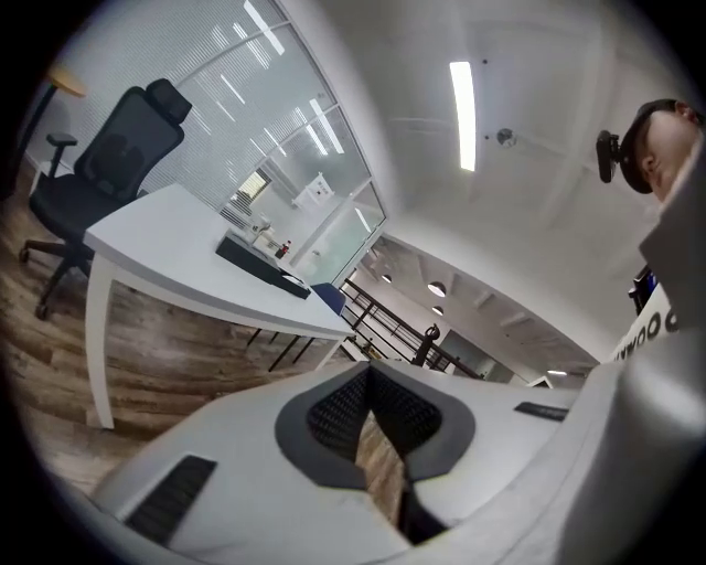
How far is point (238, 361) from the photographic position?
937mm

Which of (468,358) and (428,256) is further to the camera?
(468,358)

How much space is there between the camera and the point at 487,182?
201.9 centimetres

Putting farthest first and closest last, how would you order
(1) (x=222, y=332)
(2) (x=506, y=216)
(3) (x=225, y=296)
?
(2) (x=506, y=216) > (1) (x=222, y=332) > (3) (x=225, y=296)

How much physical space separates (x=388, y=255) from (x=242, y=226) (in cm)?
594.3

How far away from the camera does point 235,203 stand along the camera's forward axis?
1.276m

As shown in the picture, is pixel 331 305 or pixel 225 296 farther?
pixel 331 305

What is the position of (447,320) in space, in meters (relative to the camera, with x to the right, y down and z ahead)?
(3.609, 1.708, 6.333)

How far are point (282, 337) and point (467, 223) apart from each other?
3.274 m

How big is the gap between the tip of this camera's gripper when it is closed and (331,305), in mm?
1451

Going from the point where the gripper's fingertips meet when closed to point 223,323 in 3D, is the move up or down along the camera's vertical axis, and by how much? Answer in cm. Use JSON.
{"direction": "down", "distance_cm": 30.6}

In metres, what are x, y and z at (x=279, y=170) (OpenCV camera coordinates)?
(-0.815, -1.103, 1.397)

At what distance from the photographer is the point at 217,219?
2.479ft

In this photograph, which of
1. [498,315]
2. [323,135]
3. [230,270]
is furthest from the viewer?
[498,315]

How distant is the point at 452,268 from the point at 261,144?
287.6cm

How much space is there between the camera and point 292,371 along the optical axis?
129.9 centimetres

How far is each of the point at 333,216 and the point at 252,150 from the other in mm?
1278

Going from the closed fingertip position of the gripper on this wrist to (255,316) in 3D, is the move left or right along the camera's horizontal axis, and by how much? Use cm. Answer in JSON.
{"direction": "left", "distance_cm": 28.6}

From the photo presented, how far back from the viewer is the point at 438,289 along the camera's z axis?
3.968 meters

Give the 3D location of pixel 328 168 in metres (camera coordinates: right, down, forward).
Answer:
(-0.387, -1.336, 1.748)

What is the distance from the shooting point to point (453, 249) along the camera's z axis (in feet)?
8.002

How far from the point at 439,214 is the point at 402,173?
1034mm

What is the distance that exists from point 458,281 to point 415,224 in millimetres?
4090

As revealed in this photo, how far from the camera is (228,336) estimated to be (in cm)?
105.2

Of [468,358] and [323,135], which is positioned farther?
[468,358]

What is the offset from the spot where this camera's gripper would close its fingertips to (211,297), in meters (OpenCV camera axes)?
(-0.323, -0.016, 0.170)

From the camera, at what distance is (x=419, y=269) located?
6.530 meters
